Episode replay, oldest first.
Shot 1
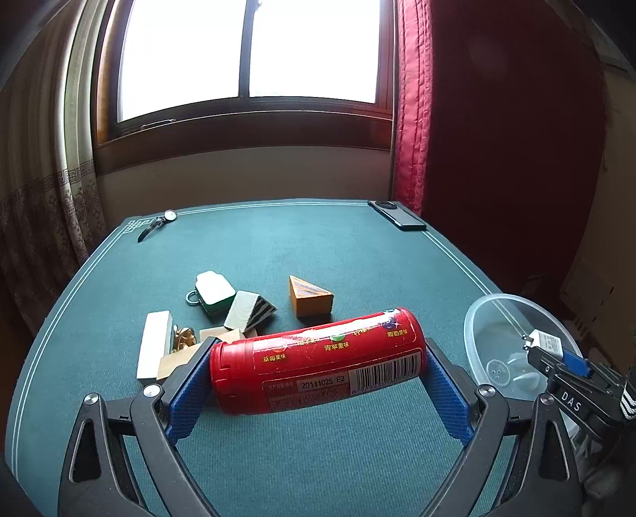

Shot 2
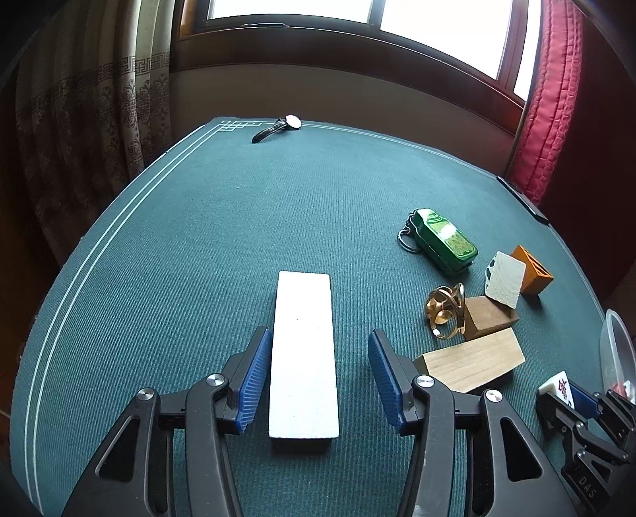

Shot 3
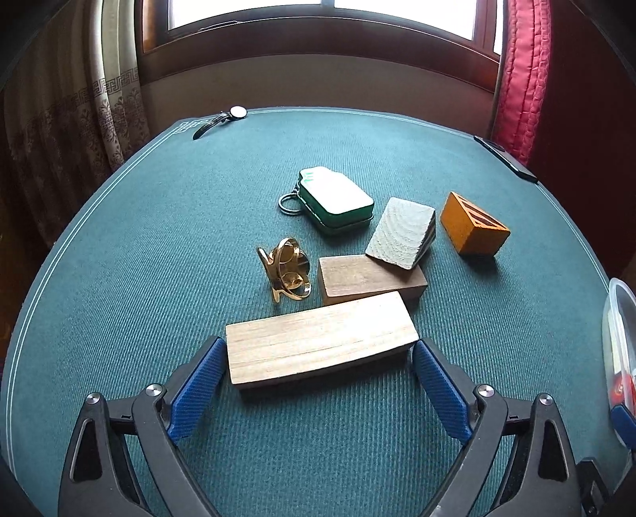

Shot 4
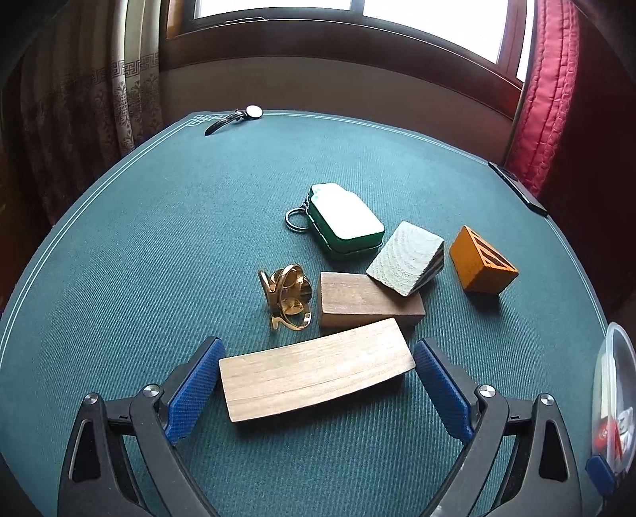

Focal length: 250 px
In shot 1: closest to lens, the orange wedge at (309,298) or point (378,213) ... the orange wedge at (309,298)
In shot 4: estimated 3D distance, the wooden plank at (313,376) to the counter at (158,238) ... 16 centimetres
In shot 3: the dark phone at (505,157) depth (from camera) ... 33 centimetres
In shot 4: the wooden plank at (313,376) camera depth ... 10 centimetres
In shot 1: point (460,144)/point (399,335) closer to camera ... point (399,335)
